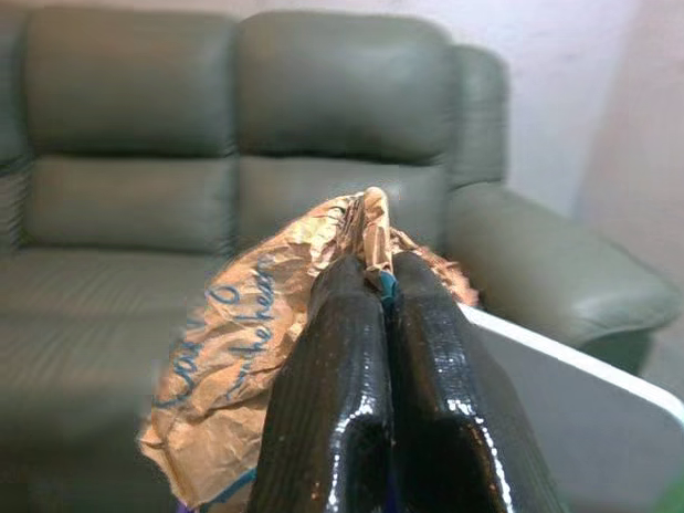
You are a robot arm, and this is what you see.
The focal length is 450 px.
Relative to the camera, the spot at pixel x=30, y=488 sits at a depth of 0.794 m.
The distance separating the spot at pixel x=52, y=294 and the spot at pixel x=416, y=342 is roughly 1.008 m.
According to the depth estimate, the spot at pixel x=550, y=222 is 0.910 m from the camera.
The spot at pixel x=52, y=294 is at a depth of 0.885 m.
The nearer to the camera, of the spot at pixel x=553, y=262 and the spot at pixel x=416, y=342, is the spot at pixel x=416, y=342.
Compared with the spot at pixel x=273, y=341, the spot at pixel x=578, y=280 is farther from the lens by 0.675 m.
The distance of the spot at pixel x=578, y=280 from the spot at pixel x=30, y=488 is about 1.033 m.
